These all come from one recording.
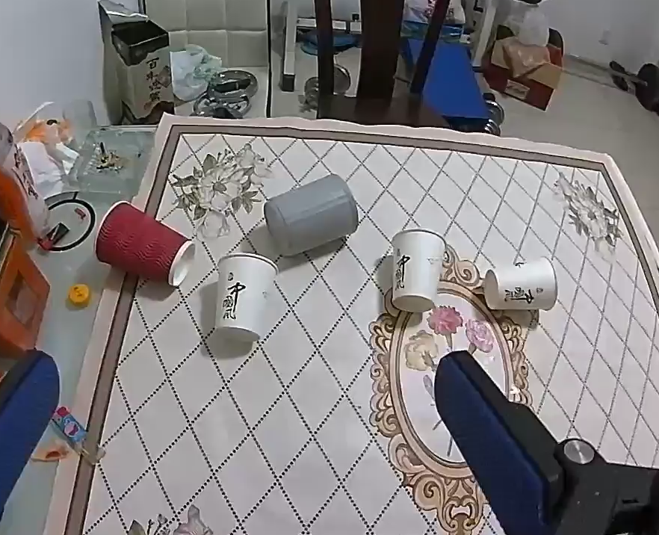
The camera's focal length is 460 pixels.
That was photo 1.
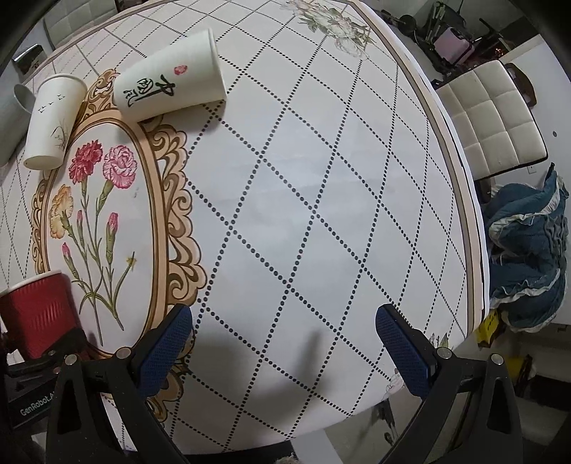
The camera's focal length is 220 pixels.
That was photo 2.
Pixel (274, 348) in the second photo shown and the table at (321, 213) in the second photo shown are 12.0 cm apart.
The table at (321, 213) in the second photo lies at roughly 18.2 cm from the camera.
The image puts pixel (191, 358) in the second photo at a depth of 15.4 cm.
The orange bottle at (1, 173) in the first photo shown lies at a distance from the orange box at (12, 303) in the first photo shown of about 17.1 cm.
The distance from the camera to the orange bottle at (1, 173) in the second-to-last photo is 46.1 cm.
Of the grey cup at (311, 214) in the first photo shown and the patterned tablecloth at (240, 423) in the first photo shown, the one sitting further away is the grey cup.
